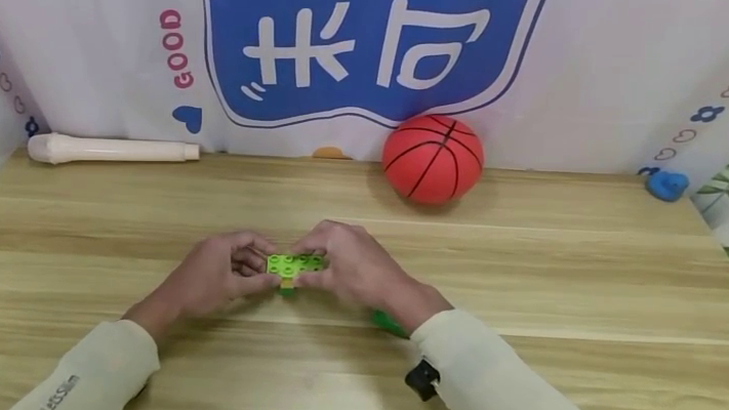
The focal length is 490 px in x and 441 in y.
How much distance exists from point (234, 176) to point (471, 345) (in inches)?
16.92

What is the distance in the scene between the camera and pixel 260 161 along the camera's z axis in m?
0.73

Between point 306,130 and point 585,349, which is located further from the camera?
point 306,130

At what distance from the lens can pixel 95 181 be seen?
2.121ft

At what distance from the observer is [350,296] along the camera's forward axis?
475mm

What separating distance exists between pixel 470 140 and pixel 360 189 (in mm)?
169

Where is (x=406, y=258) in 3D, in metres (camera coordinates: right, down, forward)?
(0.051, 0.074, 0.629)

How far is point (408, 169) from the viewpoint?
63.9 centimetres

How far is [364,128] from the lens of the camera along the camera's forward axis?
70.1 cm

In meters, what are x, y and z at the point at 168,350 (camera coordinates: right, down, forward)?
(-0.208, 0.172, 0.506)

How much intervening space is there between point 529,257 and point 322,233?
0.29 m

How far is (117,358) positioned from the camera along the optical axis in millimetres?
392

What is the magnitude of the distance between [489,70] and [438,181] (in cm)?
16.8

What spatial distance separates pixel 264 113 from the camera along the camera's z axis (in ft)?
2.14

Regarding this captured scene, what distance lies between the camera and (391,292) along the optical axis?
457mm

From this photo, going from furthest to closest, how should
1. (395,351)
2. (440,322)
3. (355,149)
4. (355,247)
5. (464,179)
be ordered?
(355,149) → (464,179) → (395,351) → (355,247) → (440,322)

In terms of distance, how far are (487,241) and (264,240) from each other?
29.5cm

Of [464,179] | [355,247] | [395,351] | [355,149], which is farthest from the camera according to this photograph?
[355,149]

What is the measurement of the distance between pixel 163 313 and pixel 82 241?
0.23m

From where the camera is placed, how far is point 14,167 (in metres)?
0.64

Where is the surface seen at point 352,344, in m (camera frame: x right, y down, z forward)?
(-0.014, 0.173, 0.555)

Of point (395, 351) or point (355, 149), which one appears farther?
point (355, 149)

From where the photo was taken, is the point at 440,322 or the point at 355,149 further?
the point at 355,149
